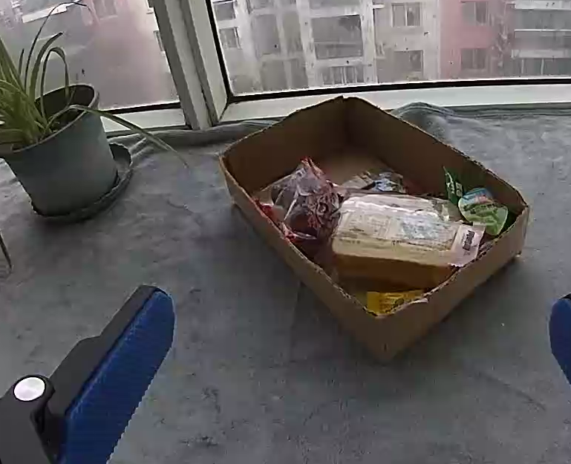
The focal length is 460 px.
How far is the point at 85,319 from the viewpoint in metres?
0.41

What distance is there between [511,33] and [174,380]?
537mm

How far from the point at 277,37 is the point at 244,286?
1.060 ft

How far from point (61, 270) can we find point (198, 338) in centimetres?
19.8

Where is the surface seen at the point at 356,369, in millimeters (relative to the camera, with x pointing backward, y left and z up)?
(-326, -50, -103)

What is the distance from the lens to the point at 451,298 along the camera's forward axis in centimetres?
31.1

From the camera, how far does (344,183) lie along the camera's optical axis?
1.541ft

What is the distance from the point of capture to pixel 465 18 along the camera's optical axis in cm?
48.3

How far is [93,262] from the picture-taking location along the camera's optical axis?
0.46 metres

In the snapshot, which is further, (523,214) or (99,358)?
(523,214)

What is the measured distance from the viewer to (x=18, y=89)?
436 millimetres

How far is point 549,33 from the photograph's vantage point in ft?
1.54

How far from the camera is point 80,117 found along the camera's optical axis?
459 millimetres

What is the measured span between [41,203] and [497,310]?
1.648ft

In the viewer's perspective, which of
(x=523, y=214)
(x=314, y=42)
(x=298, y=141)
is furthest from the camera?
(x=314, y=42)

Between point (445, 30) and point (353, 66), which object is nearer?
point (445, 30)

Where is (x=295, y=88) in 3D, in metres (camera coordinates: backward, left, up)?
(-0.593, -0.011, 0.191)

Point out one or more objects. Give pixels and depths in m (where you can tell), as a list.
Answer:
- potted spider plant (48, 147): 0.443 m
- red snack bag (308, 202): 0.374 m
- large clear-wrapped bread pack (400, 241)
- green packet (479, 202): 0.352 m
- brown cardboard box (408, 324): 0.300 m
